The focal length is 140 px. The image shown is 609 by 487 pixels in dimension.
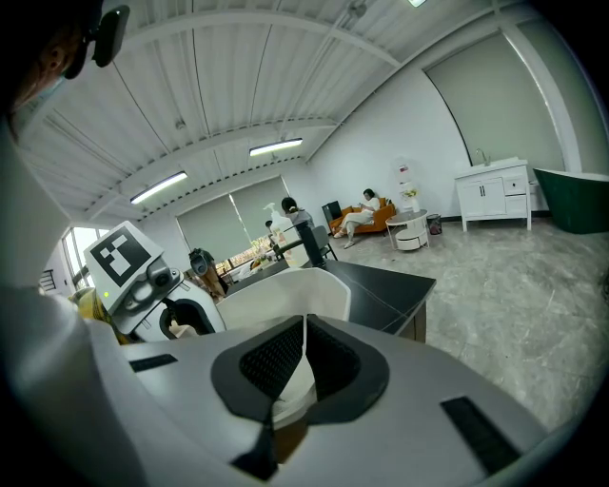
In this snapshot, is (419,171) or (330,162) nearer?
(419,171)

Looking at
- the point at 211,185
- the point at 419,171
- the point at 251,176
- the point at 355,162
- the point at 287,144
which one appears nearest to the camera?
the point at 419,171

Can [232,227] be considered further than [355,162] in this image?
Yes

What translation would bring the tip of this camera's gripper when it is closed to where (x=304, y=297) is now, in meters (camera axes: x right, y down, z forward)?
(0.003, 0.058, 0.185)

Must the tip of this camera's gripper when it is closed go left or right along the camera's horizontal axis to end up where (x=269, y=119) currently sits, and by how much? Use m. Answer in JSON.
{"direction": "left", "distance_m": 0.663}

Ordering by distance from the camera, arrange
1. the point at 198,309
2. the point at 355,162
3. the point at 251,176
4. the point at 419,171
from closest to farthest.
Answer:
the point at 198,309
the point at 419,171
the point at 355,162
the point at 251,176

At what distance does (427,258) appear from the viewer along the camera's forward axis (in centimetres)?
140.5

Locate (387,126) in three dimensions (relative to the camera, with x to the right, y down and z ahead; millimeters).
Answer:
(1553, -2226, 2053)

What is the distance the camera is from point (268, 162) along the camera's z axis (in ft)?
13.063

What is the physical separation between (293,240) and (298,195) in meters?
4.344

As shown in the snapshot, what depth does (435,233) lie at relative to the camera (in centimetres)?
175.6

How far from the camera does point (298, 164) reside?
14.963ft

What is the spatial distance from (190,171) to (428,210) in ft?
16.112

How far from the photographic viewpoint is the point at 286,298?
31.5 centimetres

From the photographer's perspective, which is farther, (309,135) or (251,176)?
(251,176)

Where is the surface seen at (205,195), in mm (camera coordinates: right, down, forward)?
(-2893, -1406, 3529)

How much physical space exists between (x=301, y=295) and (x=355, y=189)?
3.770 meters

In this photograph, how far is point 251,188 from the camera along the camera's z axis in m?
4.145

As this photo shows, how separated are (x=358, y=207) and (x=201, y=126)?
3.719 meters

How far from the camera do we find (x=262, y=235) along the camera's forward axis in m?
4.394

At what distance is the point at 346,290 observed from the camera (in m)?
0.162

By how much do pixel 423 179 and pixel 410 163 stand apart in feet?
1.252

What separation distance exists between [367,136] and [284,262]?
323.2 cm

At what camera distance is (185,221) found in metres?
3.426

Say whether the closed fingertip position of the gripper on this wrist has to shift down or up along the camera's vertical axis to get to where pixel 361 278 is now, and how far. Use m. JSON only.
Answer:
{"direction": "down", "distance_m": 0.035}

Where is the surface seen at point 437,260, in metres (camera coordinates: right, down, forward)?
(1.477, 0.178, 1.280)

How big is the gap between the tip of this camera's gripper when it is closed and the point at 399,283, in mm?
259
